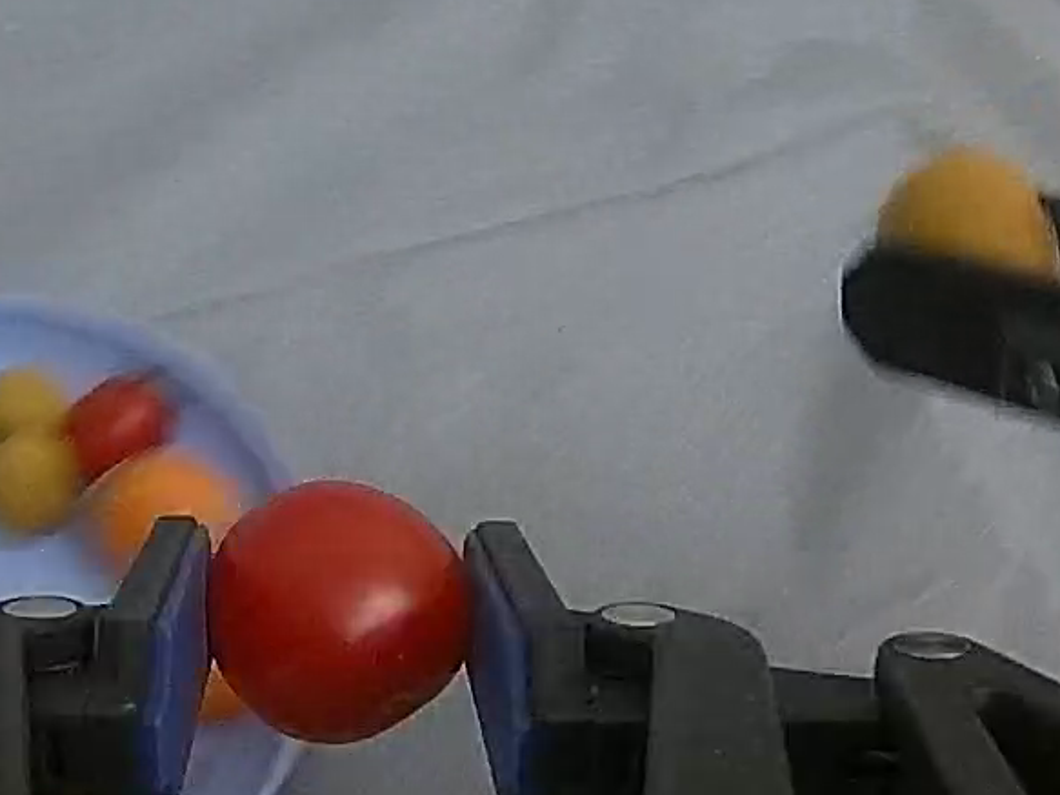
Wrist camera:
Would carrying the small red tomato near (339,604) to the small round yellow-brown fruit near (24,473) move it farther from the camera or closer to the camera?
farther

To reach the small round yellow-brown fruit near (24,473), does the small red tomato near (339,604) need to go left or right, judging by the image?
left

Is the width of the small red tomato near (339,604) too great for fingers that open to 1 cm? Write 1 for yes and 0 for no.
1

